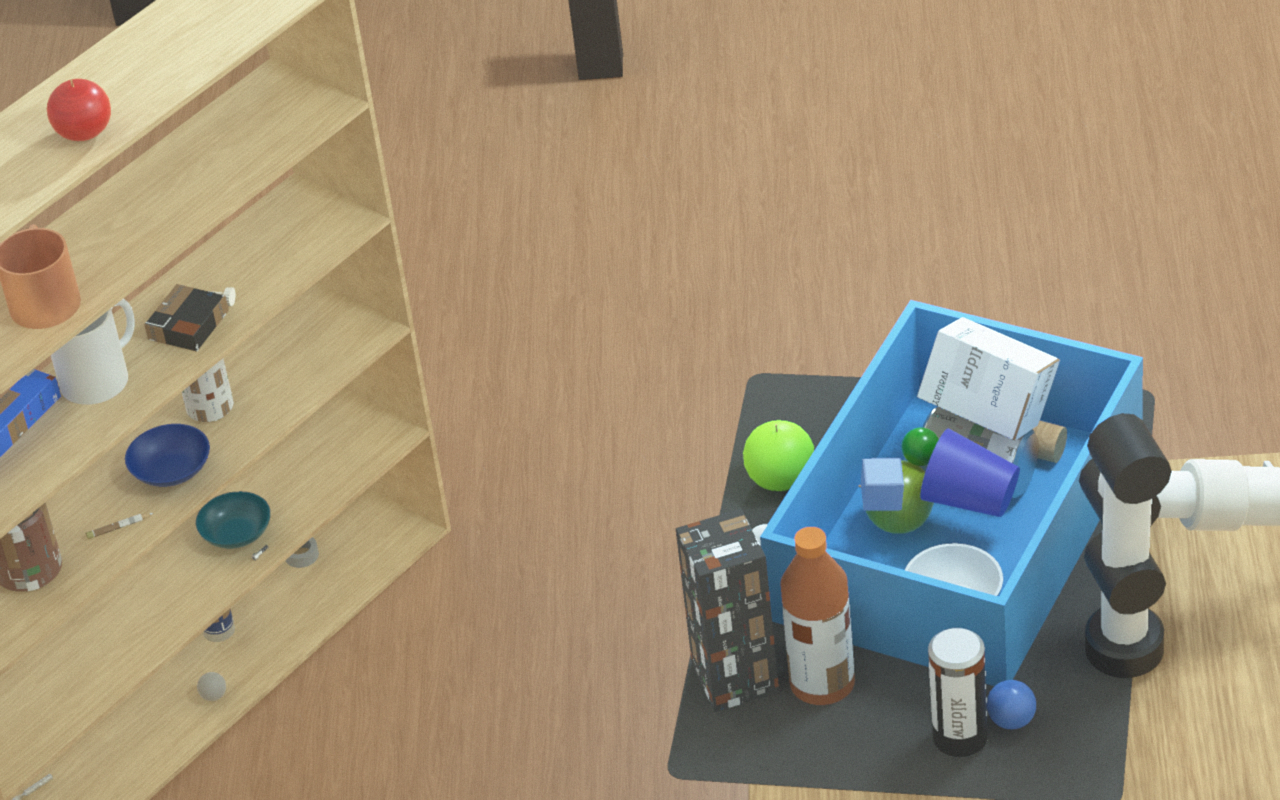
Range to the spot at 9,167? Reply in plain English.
The spot at 9,167 sits 4.08 m from the camera.

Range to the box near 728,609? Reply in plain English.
The box near 728,609 sits 3.32 m from the camera.

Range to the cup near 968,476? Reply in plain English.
The cup near 968,476 sits 3.47 m from the camera.

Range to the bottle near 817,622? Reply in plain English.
The bottle near 817,622 sits 3.33 m from the camera.

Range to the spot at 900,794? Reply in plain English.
The spot at 900,794 sits 3.31 m from the camera.

